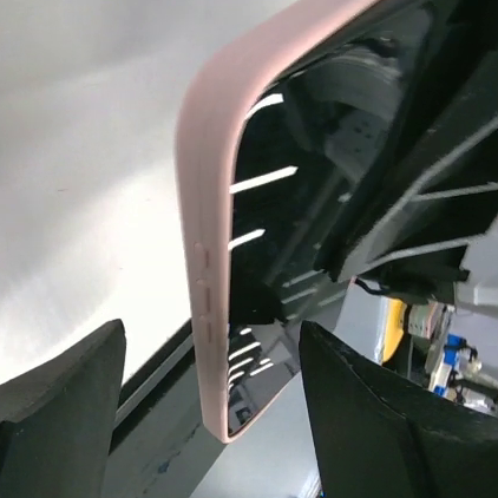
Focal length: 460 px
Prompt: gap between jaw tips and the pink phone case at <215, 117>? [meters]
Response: 0.081

